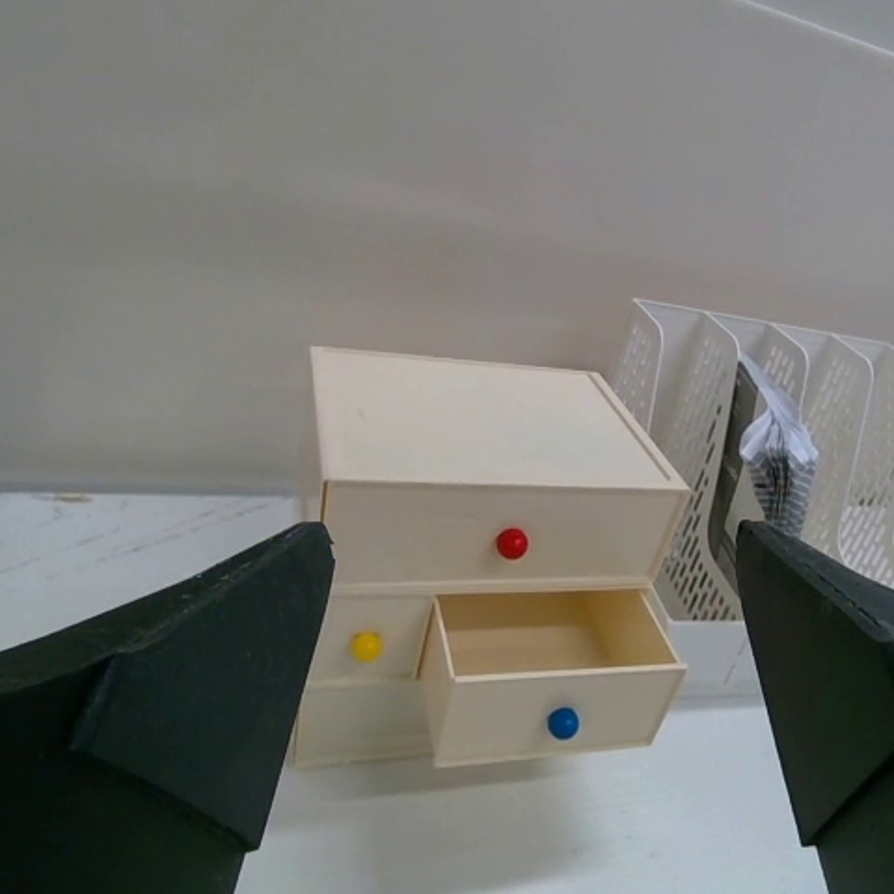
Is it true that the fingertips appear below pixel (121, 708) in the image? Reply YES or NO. NO
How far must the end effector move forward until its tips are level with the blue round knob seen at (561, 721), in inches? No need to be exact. about 3 in
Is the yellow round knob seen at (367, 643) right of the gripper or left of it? left
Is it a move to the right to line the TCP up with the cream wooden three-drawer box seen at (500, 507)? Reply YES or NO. NO
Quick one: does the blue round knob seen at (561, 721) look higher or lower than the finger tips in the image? lower
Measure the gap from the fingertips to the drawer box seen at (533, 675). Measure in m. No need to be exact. about 0.29 m
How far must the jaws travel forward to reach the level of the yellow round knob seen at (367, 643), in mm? about 110 mm
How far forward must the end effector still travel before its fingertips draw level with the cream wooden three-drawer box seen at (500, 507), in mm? about 165 mm
